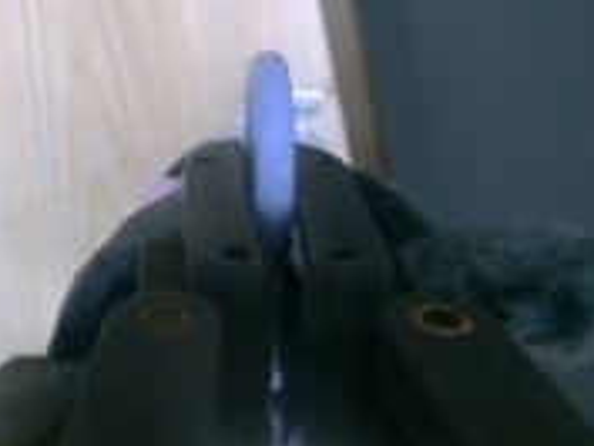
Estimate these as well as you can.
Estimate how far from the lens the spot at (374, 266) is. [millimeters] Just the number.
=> 80
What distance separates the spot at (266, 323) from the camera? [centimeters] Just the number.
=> 8.0
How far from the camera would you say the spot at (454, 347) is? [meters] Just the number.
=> 0.071
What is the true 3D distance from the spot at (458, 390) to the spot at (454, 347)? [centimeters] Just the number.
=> 0.6
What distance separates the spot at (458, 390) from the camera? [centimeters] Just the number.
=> 6.5
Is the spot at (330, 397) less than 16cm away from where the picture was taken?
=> yes
